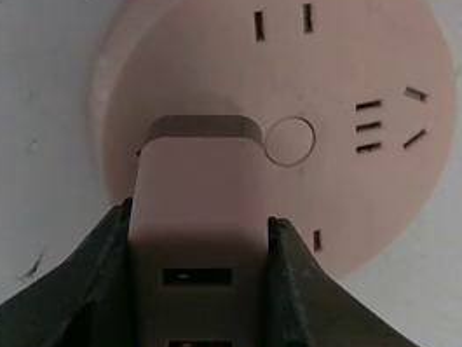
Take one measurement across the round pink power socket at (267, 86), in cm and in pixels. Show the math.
Real span ≈ 9.7 cm
Opposite edges: (110, 34), (449, 148)
Span in pixels = √((449 - 110)² + (148 - 34)²) = 358 px
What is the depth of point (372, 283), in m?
0.249
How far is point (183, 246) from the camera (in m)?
0.123
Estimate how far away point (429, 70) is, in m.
0.180
